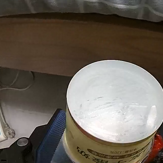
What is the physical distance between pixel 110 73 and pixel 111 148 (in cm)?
5.0

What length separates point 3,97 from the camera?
577 millimetres

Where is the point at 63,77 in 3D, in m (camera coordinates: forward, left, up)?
(0.589, 0.069, 0.015)

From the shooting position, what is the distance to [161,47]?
0.561 ft

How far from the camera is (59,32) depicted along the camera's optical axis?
18.1cm

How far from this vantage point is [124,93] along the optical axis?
93mm

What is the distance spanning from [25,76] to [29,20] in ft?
1.53

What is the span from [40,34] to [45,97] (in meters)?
0.40

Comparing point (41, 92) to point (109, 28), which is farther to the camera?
point (41, 92)

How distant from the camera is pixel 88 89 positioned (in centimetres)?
9.6

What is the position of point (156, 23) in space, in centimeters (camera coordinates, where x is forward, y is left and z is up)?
(14.4, -7.8, 6.1)

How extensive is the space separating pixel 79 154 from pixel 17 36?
177mm

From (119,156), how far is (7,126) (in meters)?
0.55

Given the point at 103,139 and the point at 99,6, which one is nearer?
the point at 103,139

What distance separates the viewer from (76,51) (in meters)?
0.22

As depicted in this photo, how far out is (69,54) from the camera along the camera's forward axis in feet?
0.75

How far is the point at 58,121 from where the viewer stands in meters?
0.10

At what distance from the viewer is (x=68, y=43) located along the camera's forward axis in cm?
20.3

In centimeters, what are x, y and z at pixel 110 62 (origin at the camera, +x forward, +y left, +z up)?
(11.2, -2.1, 1.3)

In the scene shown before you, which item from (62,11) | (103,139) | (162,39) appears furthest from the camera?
(162,39)

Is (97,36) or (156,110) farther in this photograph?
(97,36)

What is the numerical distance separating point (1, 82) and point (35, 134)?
0.60m

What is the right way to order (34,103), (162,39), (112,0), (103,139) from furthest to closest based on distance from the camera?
(34,103)
(162,39)
(112,0)
(103,139)
